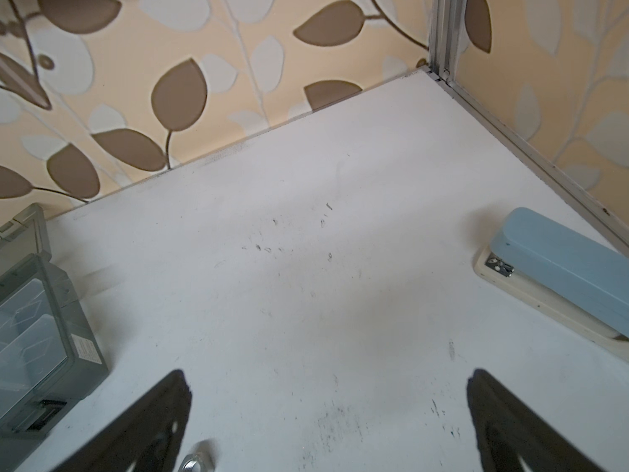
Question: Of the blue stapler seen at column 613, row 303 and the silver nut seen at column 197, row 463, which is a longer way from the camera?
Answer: silver nut

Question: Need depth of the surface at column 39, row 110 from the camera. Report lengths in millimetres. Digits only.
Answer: 416

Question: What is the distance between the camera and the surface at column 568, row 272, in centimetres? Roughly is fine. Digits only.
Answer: 19

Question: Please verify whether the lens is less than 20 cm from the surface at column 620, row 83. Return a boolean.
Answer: false

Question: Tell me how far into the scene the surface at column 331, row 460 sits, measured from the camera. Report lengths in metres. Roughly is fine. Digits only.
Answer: 0.22

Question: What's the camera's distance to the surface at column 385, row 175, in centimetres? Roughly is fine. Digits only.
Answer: 36

